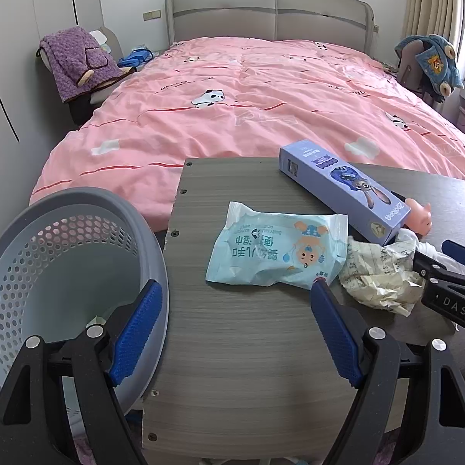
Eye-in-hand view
Prompt: So how long's the wipes packet? I need it in inches.
Response: 4.2 inches

Prompt: Estimate the distance from the camera to the grey basket. I need it in inches.
Response: 11.2 inches

Prompt: Measure the width of the wipes packet from the image. I need it in inches.
Response: 2.2 inches

Prompt: Estimate the camera's range to the wipes packet. I need it in inches.
Response: 6.9 inches

Prompt: What is the true 3D distance from the wipes packet at column 263, row 249 to the grey basket at column 80, row 253? I need it in inches.
Response: 10.6 inches

